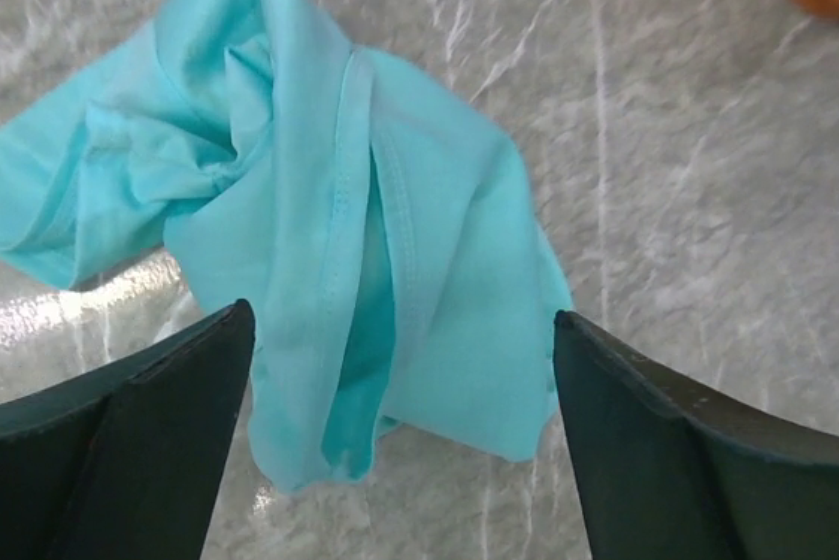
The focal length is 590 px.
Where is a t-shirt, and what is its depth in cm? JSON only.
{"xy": [323, 190], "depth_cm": 22.4}
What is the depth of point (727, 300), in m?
0.399
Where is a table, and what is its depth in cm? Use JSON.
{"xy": [696, 190], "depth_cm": 40.0}
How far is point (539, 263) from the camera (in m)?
0.335
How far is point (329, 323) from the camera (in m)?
0.217
